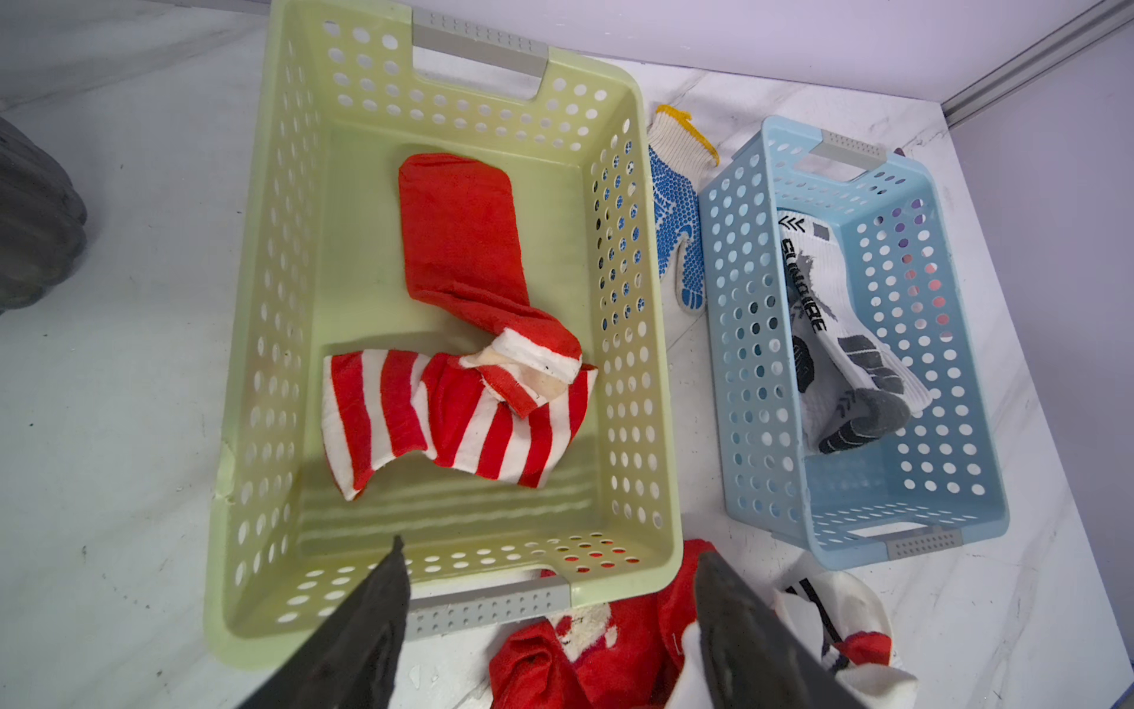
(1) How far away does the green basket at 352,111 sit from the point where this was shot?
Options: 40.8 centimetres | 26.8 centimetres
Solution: 26.8 centimetres
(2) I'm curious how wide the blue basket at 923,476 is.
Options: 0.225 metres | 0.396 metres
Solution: 0.225 metres
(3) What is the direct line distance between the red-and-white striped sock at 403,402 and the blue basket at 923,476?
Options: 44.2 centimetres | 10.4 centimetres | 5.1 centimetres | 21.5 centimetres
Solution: 44.2 centimetres
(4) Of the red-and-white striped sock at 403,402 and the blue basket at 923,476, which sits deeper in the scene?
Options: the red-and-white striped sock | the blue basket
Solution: the blue basket
